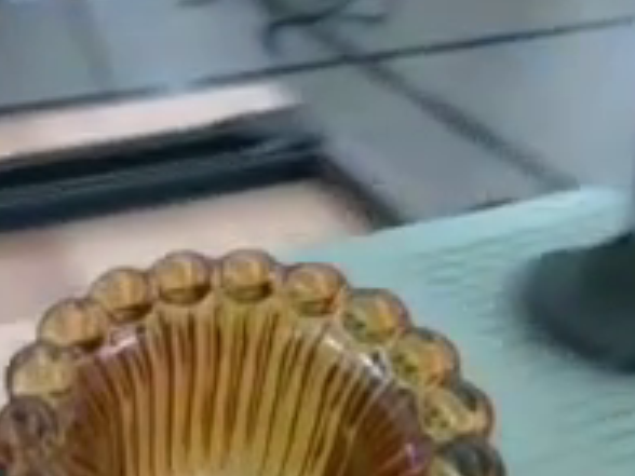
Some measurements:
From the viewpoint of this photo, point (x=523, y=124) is nine feet away.
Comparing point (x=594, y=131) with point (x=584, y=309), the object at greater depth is point (x=594, y=131).
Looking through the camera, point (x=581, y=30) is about twelve feet away.
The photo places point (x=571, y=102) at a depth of ten feet.
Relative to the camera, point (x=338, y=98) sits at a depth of ten feet.
